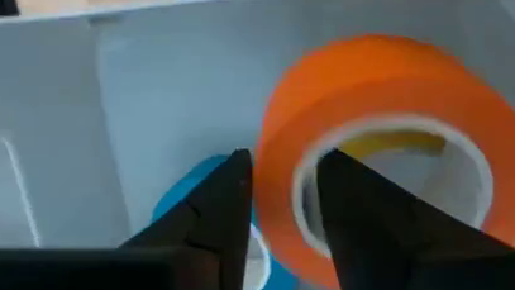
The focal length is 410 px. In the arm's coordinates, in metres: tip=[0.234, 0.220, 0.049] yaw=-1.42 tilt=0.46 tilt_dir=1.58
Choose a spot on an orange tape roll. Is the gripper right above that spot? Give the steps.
Orange tape roll: pixel (392, 137)
Spot straight below the gripper: (283, 164)
Gap right in the picture ≈ 0.026 m
Gap up in the picture ≈ 0.010 m
Picture right, in the arm's axes = (cos(yaw), sin(yaw)) = (cos(-1.42), sin(-1.42)) = (0.150, -0.989)
Picture up, in the arm's axes = (-sin(yaw), cos(yaw)) = (0.989, 0.150)
Move = gap right · picture right + gap up · picture up = 0.026 · (0.150, -0.989) + 0.010 · (0.989, 0.150) = (0.014, -0.024) m
Goal = tip + move = (0.234, 0.220) + (0.014, -0.024) = (0.248, 0.196) m
Length of the move = √(0.014² + (-0.024)²) = 0.028 m
Lined up (within 0.02 m)? 0.028 ≥ 0.02, so no
